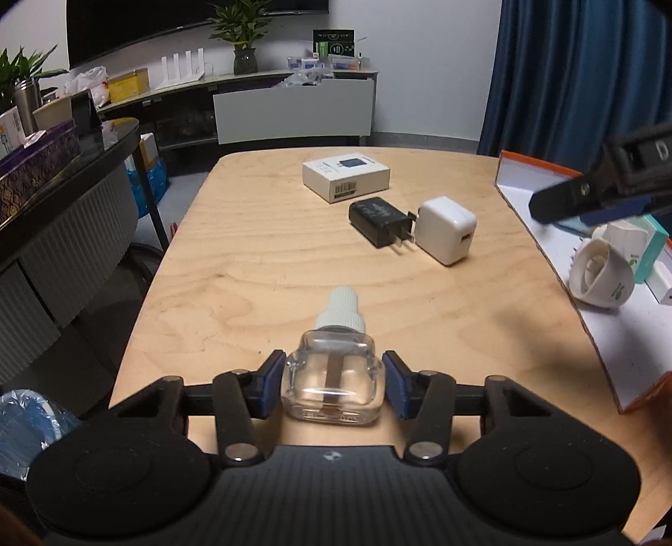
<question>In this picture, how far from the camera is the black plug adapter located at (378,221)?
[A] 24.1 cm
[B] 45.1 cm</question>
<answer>A</answer>
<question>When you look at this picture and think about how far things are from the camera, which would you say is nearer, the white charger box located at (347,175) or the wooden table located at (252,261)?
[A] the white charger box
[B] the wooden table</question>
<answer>B</answer>
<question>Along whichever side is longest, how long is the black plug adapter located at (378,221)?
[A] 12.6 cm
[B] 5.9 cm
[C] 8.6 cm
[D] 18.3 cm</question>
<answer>B</answer>
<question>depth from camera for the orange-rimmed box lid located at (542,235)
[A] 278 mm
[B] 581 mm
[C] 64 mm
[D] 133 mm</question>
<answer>A</answer>
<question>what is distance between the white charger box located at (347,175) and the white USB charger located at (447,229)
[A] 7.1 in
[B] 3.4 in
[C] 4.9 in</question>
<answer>C</answer>
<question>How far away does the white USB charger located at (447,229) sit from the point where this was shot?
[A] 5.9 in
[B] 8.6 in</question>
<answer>B</answer>
